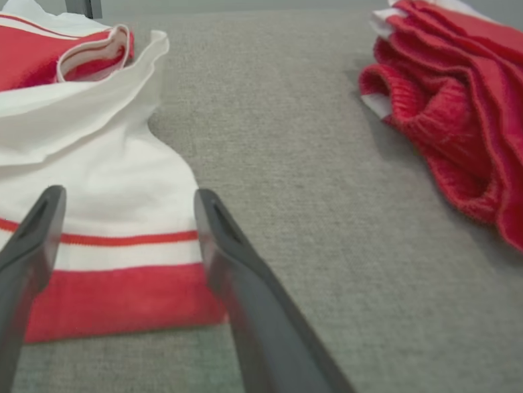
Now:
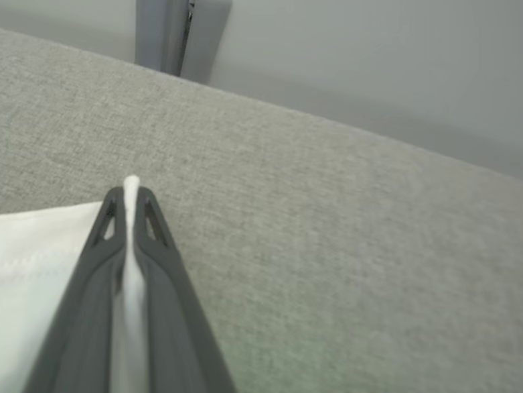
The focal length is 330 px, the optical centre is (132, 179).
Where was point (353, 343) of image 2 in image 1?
[203, 22]
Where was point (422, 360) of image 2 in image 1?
[231, 20]
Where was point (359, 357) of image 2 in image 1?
[206, 23]
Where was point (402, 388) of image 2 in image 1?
[224, 25]
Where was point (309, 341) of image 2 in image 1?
[186, 24]
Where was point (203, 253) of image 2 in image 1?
[141, 19]
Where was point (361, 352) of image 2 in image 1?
[206, 22]
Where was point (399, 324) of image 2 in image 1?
[221, 17]
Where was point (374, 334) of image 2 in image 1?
[211, 20]
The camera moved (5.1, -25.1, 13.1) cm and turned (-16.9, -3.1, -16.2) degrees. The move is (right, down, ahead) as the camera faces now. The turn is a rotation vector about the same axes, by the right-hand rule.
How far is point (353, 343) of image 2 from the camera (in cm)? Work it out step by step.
Same point in image 1: (203, 22)
Lens distortion: too large to triangulate
Estimated depth ≈ 11.0 cm
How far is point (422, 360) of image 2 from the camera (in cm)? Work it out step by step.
Same point in image 1: (231, 20)
Lens distortion: too large to triangulate
Estimated depth ≈ 10.9 cm
